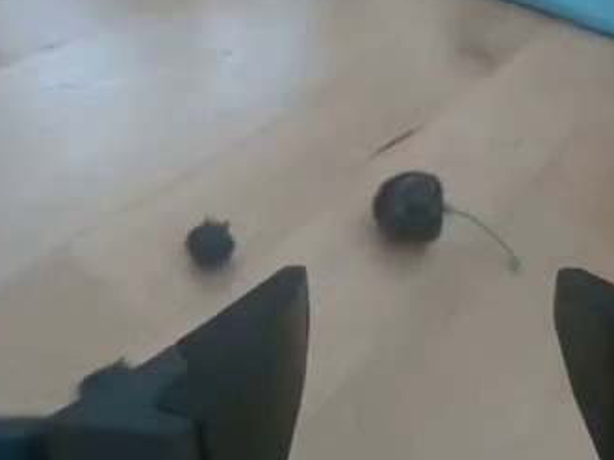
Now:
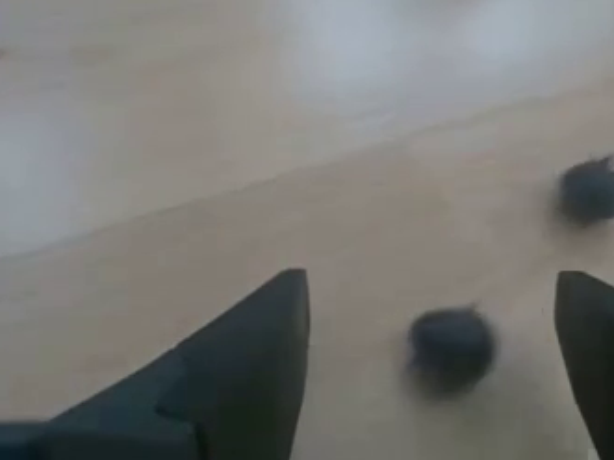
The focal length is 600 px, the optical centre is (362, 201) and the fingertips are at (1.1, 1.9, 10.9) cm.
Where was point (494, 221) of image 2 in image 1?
[147, 284]
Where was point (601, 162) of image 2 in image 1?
[212, 221]
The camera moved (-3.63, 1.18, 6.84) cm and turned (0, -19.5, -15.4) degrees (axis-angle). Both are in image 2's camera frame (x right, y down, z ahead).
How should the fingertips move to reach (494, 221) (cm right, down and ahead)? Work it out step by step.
In image 1: (147, 284)
Lens distortion: small
Corrected for the turn = (147, 284) rotated by (0, 19.5, 15.4) degrees = (344, 249)
Shift in x = 344 − 494 = -150 px
Pixels from centre = 344 − 362 = -18 px
Depth = (focal length × move right − pixels from centre × move ahead) ÷ shift = (600 × (-3.63) − (-18) × 6.84) ÷ (-150) = (-2178 − (-123.12)) ÷ (-150) = -2054.88 ÷ (-150) = 13.7 cm
Right of the camera = (x − centre x) × depth ÷ focal length = (494 − 362) × 13.7 ÷ 600 = 3.0 cm
Down from the camera = (y − centre y) × depth ÷ focal length = (221 − 201) × 13.7 ÷ 600 = 0.5 cm
Offset = (right, down, depth) − fingertips = (3.0, 0.5, 13.7) − (1.1, 1.9, 10.9) = (1.9, -1.4, 2.8) cm
Between the fingers? no
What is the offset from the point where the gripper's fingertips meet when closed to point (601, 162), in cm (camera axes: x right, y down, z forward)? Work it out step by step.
In image 1: (212, 221)
Lens distortion: small
Corrected for the turn = (212, 221) rotated by (0, 19.5, 15.4) degrees = (417, 208)
Shift in x = 417 − 601 = -184 px
Pixels from centre = 417 − 362 = 55 px
Depth = (focal length × move right − pixels from centre × move ahead) ÷ shift = (600 × (-3.63) − 55 × 6.84) ÷ (-184) = (-2178 − 376.2) ÷ (-184) = -2554.2 ÷ (-184) = 13.9 cm
Right of the camera = (x − centre x) × depth ÷ focal length = (601 − 362) × 13.9 ÷ 600 = 5.5 cm
Down from the camera = (y − centre y) × depth ÷ focal length = (162 − 201) × 13.9 ÷ 600 = -0.9 cm
Offset = (right, down, depth) − fingertips = (5.5, -0.9, 13.9) − (1.1, 1.9, 10.9) = (4.4, -2.8, 3.0) cm
Between the fingers? no
